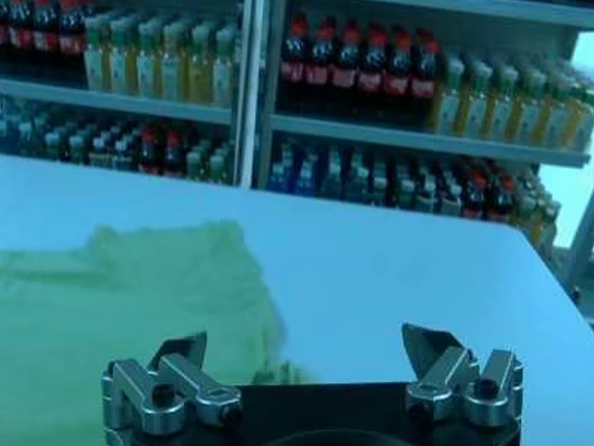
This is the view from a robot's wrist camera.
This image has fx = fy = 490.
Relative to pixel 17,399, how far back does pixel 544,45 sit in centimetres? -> 112.0 centimeters farther.
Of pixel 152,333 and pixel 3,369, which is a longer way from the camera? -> Pixel 152,333, it's more distant.
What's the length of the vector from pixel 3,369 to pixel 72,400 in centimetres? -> Approximately 7.0 centimeters.
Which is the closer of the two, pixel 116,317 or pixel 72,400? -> That's pixel 72,400.
